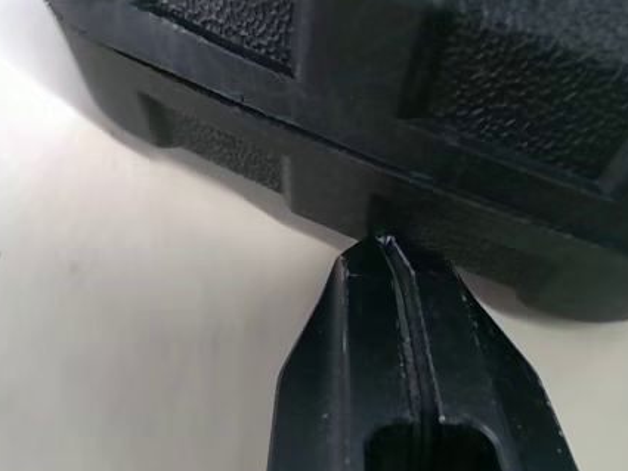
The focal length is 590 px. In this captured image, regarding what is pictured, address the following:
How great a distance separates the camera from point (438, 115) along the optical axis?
71mm

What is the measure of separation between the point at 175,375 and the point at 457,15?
7.0cm

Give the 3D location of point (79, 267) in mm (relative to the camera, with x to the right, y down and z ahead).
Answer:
(-40, 6, 102)

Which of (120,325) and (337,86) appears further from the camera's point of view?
(120,325)

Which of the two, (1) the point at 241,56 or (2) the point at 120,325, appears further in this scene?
(2) the point at 120,325

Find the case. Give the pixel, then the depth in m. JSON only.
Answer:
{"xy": [457, 64], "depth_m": 0.064}

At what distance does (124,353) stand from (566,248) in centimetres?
7.0

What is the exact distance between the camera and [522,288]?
9.2 centimetres

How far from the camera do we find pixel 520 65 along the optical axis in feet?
0.20

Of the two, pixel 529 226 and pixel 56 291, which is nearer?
pixel 529 226

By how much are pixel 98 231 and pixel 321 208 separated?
0.135 feet

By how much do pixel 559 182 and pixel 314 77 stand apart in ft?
0.11

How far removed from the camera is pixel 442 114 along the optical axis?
71 mm

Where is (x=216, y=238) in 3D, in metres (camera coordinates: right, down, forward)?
(-0.018, 0.000, 0.107)

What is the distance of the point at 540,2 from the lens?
0.06 metres

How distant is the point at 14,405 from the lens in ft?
0.30

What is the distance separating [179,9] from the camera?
78mm

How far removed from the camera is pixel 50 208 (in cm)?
10.6
